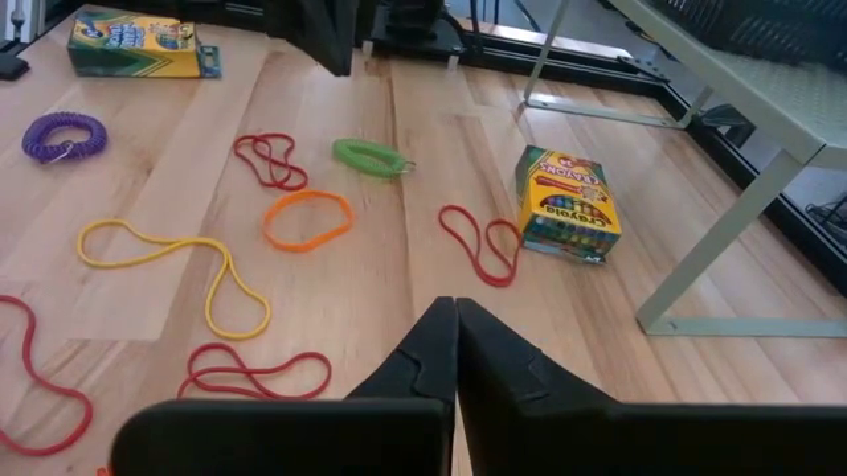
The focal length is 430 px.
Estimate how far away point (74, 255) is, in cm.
24.8
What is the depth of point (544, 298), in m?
0.30
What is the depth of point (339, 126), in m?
0.40
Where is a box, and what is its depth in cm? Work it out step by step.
Position in the image: (569, 224)
Edges: (520, 194), (616, 216)
Size in the image = √((616 − 520)² + (216 − 194)²) = 98 px
Real size ≈ 7.8 cm
Distance from the camera = focal length × real size ÷ size in the image = 430 × 7.8 ÷ 98 = 34.2 cm
